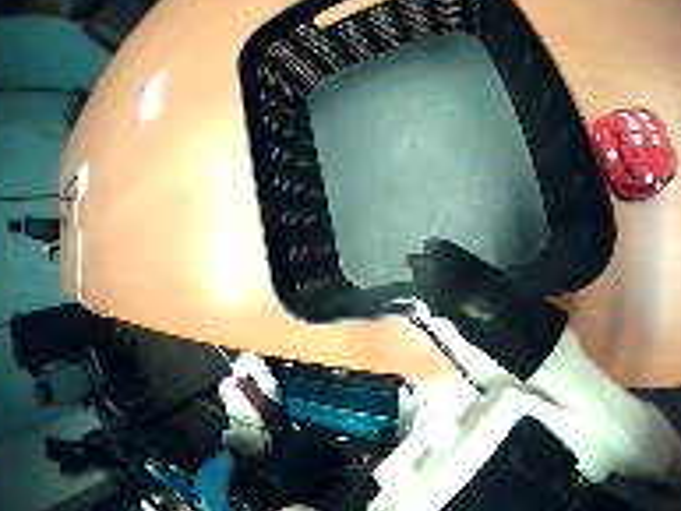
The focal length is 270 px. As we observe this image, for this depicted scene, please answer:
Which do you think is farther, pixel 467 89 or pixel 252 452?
pixel 252 452

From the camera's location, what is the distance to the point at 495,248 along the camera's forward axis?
284 millimetres

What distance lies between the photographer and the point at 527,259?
268 millimetres

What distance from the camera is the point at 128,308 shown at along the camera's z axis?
2.404ft

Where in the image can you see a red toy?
(629, 149)

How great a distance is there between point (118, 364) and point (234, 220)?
4059 millimetres

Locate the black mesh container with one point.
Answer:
(276,149)

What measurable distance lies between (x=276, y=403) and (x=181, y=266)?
83.5cm

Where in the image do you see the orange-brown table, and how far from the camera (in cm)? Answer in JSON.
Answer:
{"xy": [167, 142], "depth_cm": 59.3}

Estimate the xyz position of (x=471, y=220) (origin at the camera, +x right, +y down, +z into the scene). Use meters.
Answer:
(0.153, -0.046, 0.297)

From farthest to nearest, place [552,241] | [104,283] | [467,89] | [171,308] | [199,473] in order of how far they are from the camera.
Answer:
1. [104,283]
2. [171,308]
3. [199,473]
4. [467,89]
5. [552,241]

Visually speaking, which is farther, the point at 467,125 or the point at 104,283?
the point at 104,283

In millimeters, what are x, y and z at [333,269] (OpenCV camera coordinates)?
(-9, 18, 356)

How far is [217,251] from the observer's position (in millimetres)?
499

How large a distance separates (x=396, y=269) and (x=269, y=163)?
0.199 meters

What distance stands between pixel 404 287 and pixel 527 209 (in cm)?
17.2

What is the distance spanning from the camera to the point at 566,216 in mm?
209

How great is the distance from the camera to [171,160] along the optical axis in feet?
1.904

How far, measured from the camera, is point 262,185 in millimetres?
272

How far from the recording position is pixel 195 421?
1968mm
